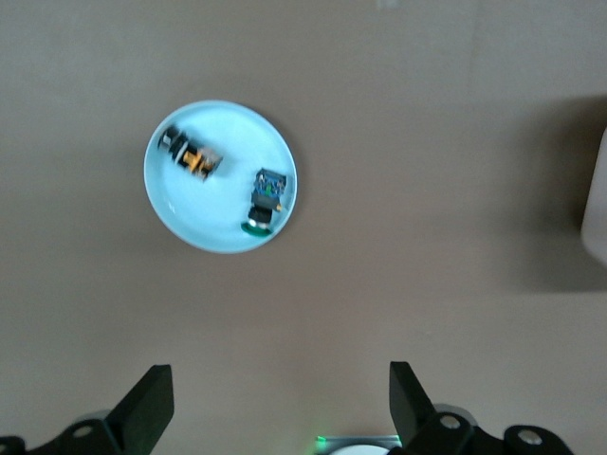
Say the move that gets the fingers lined up with the blue plate seen at 205,212. [cm] Answer in JSON. Count right and down as positive.
Answer:
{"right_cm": -12.0, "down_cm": -5.9}
How far must you still advance to be level with the blue plate seen at 205,212 in cm? Answer in JSON.
Answer:
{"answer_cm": 31.5}
